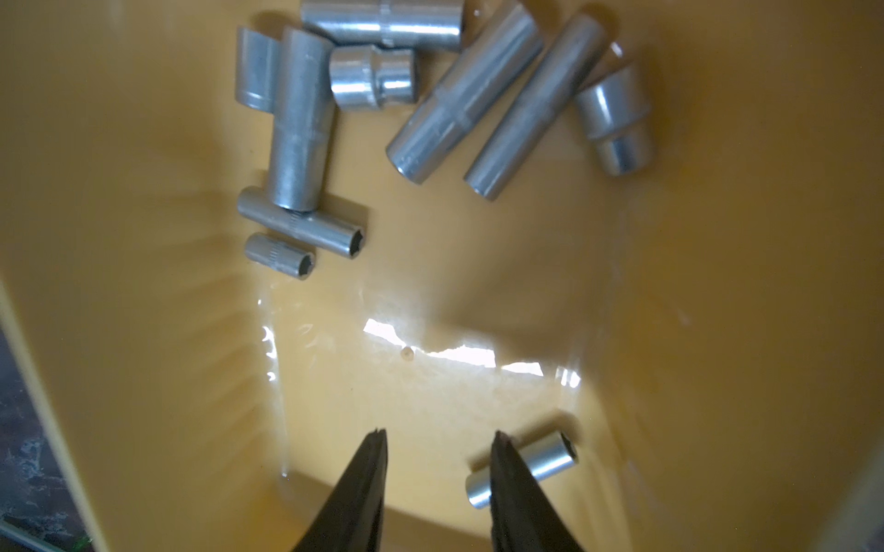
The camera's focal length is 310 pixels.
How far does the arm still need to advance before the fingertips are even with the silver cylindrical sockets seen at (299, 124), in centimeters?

4.1 centimeters.

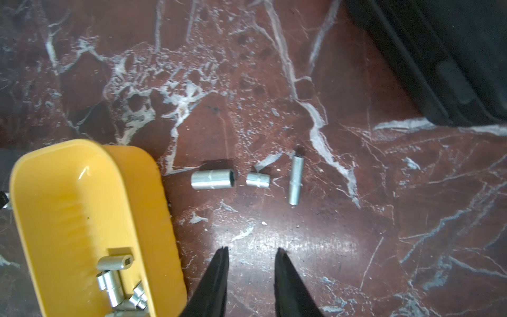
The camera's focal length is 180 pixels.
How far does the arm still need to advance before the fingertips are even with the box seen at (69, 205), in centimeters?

12.6 centimeters.

